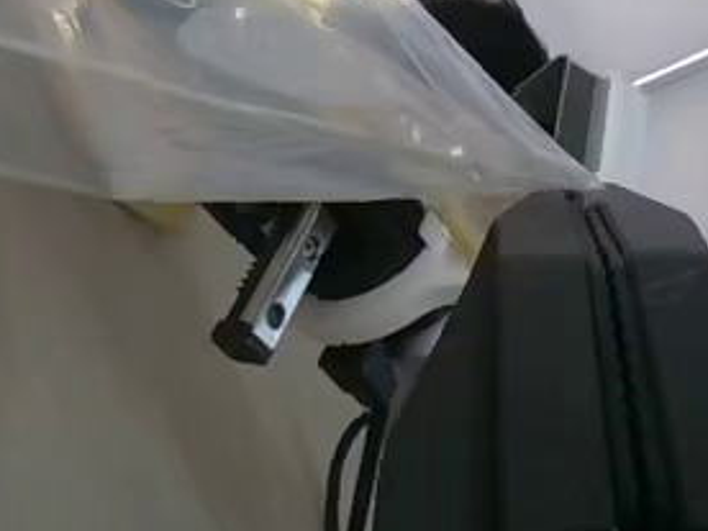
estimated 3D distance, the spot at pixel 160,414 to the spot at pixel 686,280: 26.0 cm
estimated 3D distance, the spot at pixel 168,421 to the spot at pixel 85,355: 4.3 cm
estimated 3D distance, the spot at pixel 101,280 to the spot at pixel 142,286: 2.6 cm
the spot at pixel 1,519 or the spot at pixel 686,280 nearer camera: The spot at pixel 686,280
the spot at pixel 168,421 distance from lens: 32.2 cm
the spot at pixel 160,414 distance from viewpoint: 31.8 cm
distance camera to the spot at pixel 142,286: 33.9 cm
